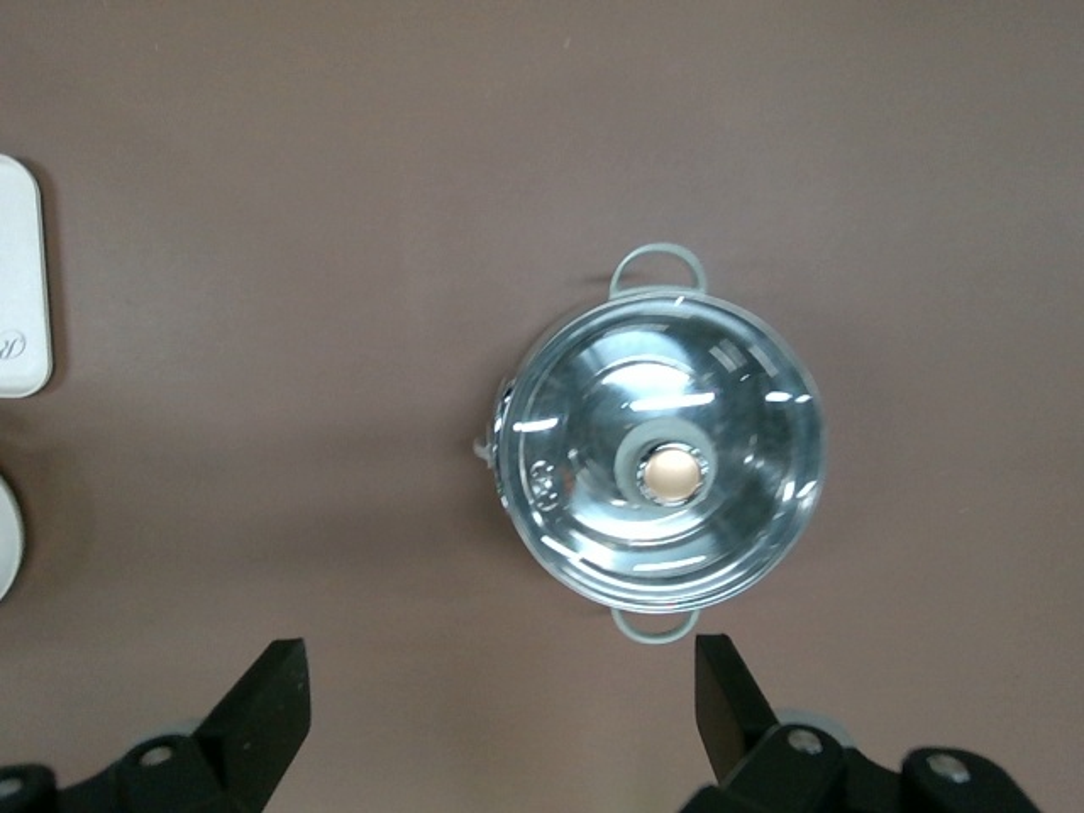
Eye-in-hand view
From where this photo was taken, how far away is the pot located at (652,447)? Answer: The pot located at (652,447) lies at roughly 44.2 centimetres from the camera.
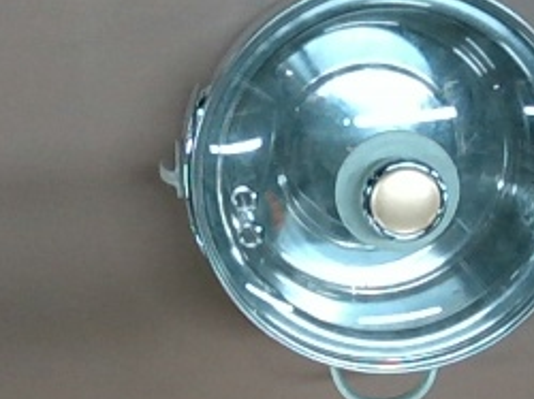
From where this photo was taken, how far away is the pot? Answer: The pot lies at roughly 44.9 centimetres from the camera.
